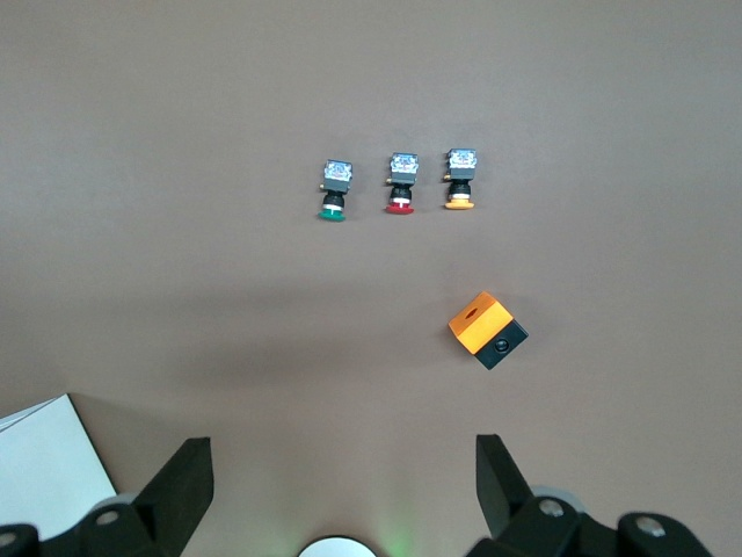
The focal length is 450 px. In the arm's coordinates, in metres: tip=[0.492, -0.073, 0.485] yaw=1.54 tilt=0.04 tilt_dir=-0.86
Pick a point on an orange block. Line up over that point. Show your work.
Orange block: at (482, 318)
Going straight down, the gripper lands at: (373, 272)
Gap right in the image ≈ 0.143 m
Gap up in the image ≈ -0.053 m
Image right, in the arm's axes = (cos(yaw), sin(yaw)) = (cos(1.54), sin(1.54)) = (0.031, 1.000)
Image up, in the arm's axes = (-sin(yaw), cos(yaw)) = (-1.000, 0.031)
Move = gap right * image right + gap up * image up = 0.143 * (0.031, 1.000) + (-0.053) * (-1.000, 0.031) = (0.057, 0.141) m
Goal = tip + move = (0.492, -0.073) + (0.057, 0.141) = (0.549, 0.068) m
Distance to move = sqrt(0.057^2 + 0.141^2) = 0.152 m
Lined up already (within 0.02 m)? 0.152 >= 0.02, so no
